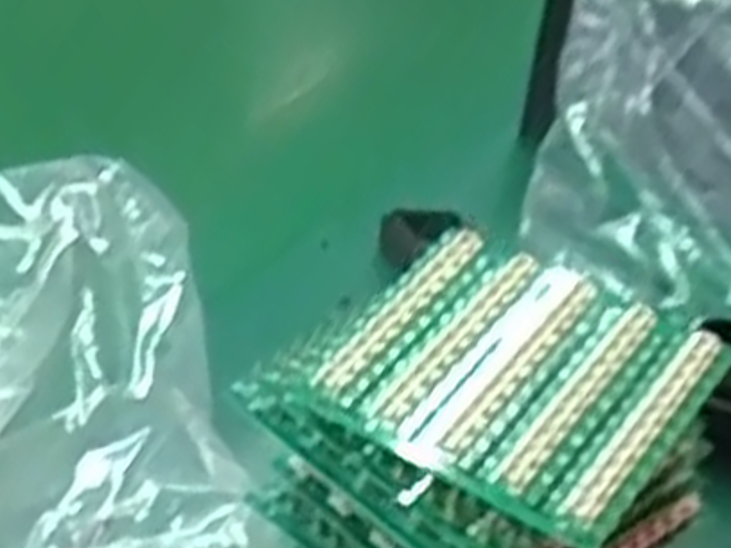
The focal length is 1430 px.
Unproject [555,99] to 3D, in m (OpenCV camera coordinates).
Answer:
(0.079, -0.072, 0.610)

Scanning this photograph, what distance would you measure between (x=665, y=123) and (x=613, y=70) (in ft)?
0.108

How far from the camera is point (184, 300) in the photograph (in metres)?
0.480

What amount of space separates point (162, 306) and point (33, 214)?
0.171 feet

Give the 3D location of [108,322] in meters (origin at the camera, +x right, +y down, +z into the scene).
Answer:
(-0.081, 0.015, 0.447)

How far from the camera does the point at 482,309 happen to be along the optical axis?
1.386 ft

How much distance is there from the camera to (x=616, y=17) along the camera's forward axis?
2.050ft

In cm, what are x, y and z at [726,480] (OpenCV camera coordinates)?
(12.2, 7.0, 49.1)

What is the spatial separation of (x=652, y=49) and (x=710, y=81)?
0.088 ft

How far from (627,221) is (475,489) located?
0.253 m

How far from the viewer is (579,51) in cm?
63.8

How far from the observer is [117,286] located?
0.452 metres

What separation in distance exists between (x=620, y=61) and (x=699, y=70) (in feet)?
0.112

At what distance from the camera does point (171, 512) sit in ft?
1.461

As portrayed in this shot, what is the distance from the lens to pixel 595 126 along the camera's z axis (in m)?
0.597

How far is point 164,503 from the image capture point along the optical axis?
0.444m

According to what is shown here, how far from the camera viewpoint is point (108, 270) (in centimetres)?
45.0
